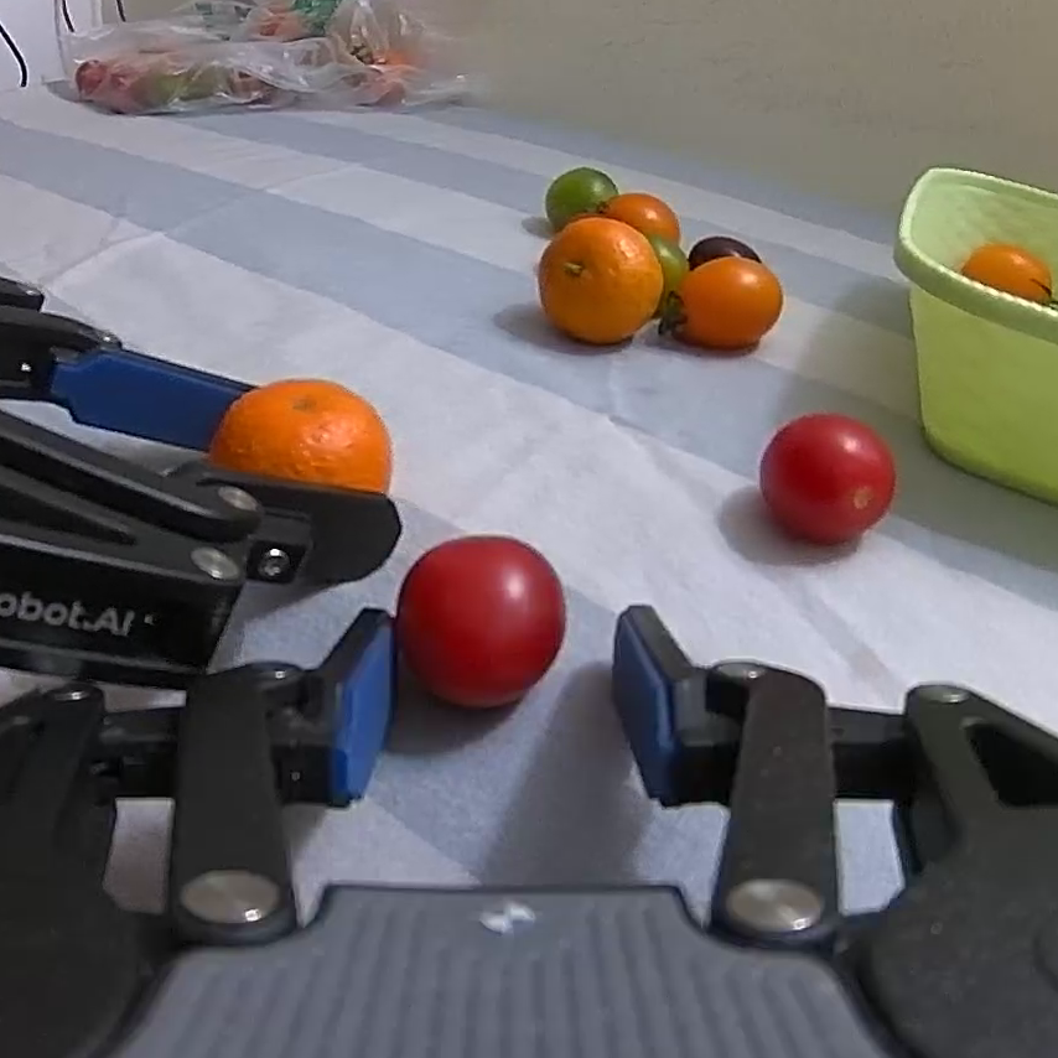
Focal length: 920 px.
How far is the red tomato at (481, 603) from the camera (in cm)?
14.2
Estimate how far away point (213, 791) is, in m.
0.070
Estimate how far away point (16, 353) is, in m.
0.174
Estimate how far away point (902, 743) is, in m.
0.085
